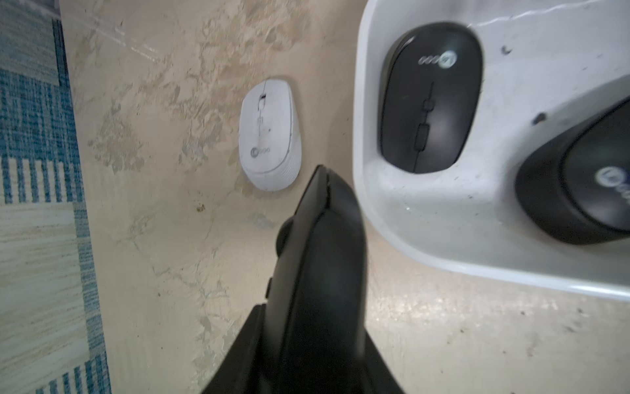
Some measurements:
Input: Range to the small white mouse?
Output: 18.8 cm
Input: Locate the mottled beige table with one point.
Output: 171,239
